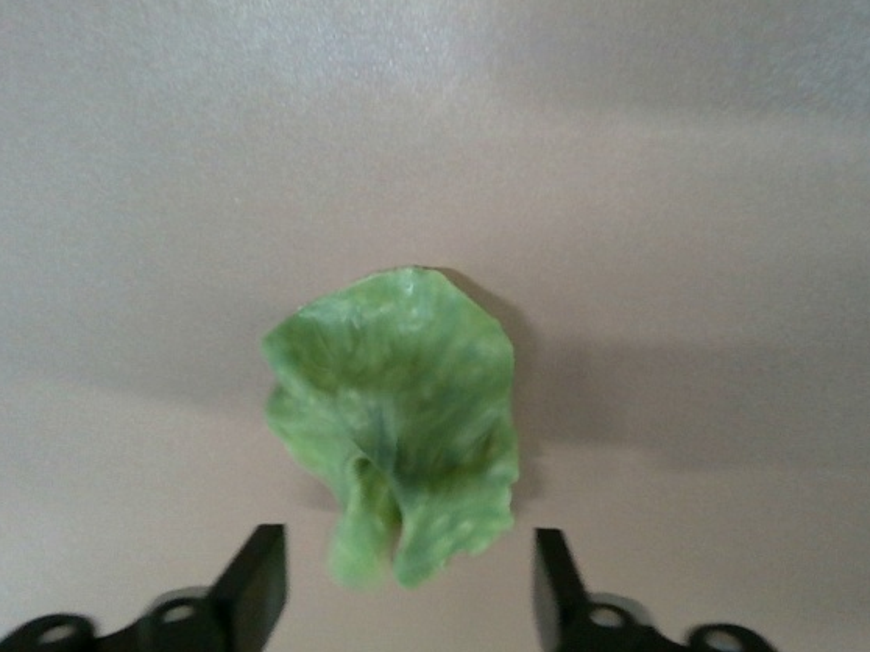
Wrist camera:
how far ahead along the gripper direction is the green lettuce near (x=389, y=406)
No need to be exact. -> 0.03 metres
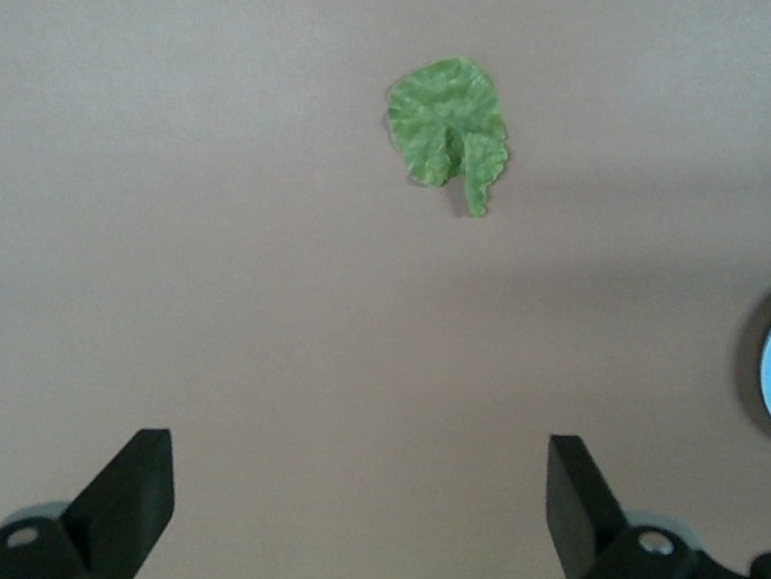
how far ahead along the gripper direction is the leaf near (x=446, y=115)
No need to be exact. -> 0.42 metres
